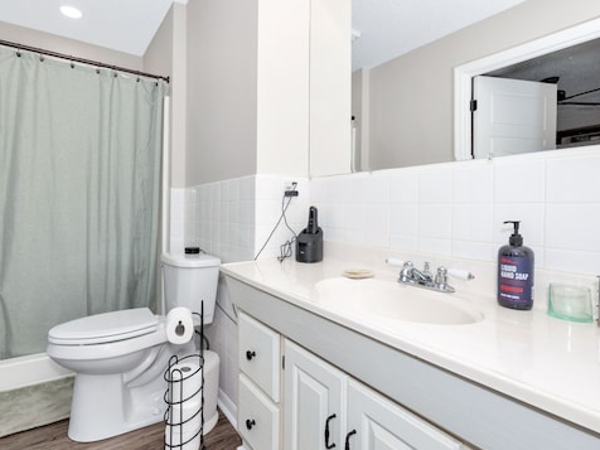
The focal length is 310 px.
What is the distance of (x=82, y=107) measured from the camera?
5.64 feet

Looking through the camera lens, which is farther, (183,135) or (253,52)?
(183,135)

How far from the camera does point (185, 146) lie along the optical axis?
201 centimetres

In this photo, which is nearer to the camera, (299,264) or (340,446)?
(340,446)

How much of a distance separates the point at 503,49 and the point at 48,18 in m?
2.70

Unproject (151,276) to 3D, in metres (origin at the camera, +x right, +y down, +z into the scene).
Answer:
(-1.00, 0.34, 1.98)

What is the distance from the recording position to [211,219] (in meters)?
1.71

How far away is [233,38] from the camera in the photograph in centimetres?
147

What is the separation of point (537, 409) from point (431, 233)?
658 mm

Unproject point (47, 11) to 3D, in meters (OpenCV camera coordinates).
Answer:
(-1.72, -1.45, 1.87)

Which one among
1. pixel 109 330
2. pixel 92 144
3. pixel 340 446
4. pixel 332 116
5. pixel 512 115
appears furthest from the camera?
pixel 92 144

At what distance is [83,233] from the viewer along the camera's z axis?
5.69ft

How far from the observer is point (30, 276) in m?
1.58

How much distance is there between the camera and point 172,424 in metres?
1.17

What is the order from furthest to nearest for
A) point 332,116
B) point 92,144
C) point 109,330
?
1. point 92,144
2. point 332,116
3. point 109,330

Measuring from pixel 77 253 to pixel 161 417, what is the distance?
105 centimetres

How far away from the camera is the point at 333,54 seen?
1.45m

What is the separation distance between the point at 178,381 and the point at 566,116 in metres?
1.48

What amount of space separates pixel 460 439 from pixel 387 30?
4.55 feet

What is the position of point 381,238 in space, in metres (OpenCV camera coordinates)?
(0.29, 0.05, 1.22)

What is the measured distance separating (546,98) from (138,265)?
210cm

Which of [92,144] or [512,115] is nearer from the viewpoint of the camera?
[512,115]

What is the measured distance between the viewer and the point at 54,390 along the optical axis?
158 centimetres
